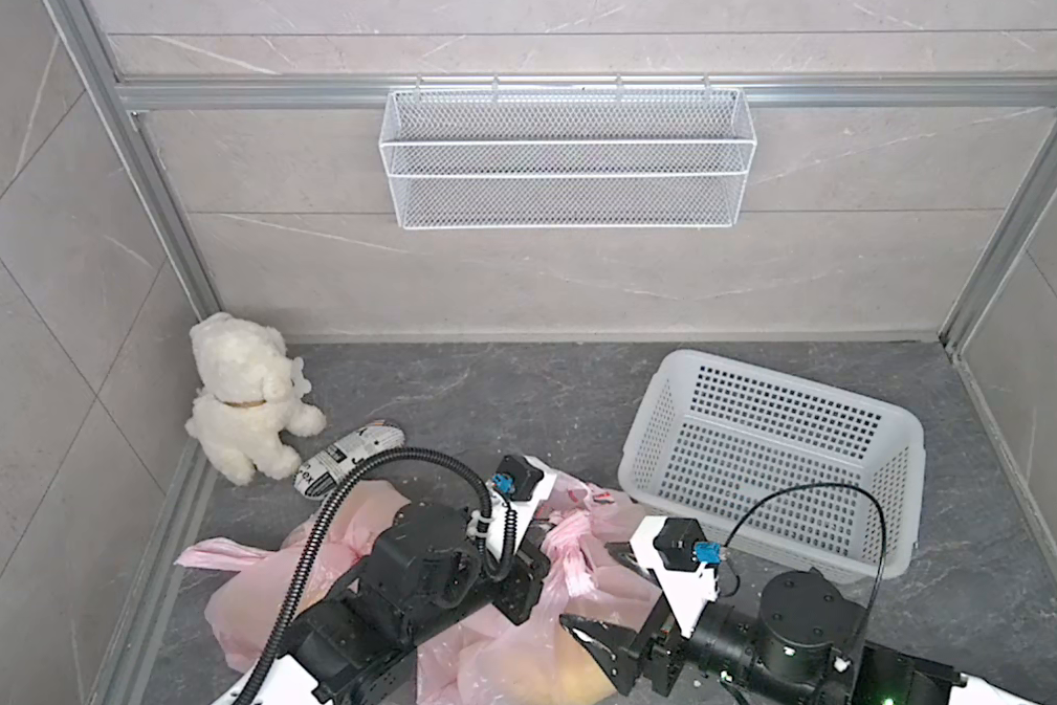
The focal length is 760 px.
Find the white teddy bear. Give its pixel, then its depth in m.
(247, 412), 0.997 m
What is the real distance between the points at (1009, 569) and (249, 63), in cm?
114.4
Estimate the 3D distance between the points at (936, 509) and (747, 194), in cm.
50.3
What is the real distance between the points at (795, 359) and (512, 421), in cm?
46.1
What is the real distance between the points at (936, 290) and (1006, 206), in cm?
16.0
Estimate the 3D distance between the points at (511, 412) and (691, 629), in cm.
60.0
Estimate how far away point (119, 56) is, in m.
0.920
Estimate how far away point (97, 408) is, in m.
0.941
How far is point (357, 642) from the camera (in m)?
0.555
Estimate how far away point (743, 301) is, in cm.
121.5
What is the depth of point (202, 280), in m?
1.152
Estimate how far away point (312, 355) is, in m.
1.226
